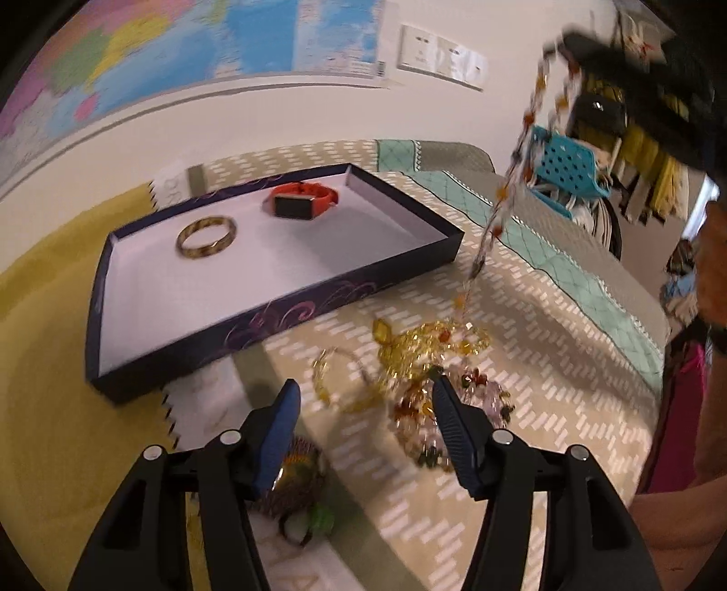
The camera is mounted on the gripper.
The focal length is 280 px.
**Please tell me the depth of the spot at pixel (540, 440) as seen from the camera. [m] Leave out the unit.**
0.135

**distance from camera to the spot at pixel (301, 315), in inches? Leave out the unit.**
6.8

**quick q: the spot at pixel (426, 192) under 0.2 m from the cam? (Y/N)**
N

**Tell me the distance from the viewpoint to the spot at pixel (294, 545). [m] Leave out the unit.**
0.091

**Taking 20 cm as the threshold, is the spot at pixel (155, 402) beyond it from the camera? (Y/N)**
N

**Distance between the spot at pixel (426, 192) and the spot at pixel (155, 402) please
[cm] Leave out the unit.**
37.5

